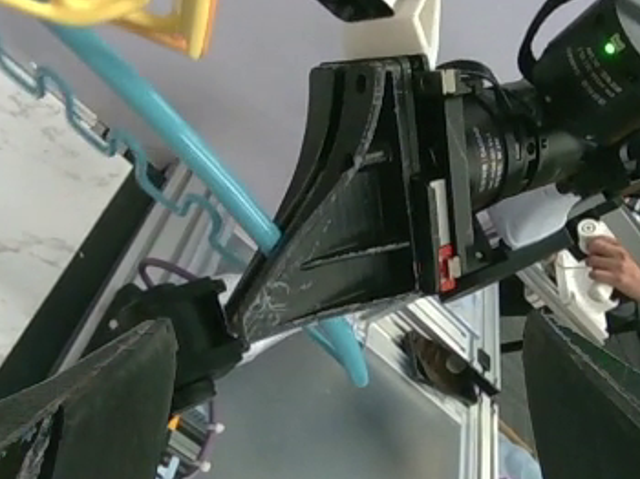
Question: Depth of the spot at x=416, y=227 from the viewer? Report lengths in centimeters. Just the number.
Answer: 29.8

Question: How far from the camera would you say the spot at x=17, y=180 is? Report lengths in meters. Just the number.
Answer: 0.636

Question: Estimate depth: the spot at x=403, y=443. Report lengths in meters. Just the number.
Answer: 0.859

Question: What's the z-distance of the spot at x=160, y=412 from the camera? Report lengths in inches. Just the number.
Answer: 5.4

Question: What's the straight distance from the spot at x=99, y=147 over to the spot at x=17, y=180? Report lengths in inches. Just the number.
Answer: 4.2

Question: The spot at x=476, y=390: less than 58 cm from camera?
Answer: Nope

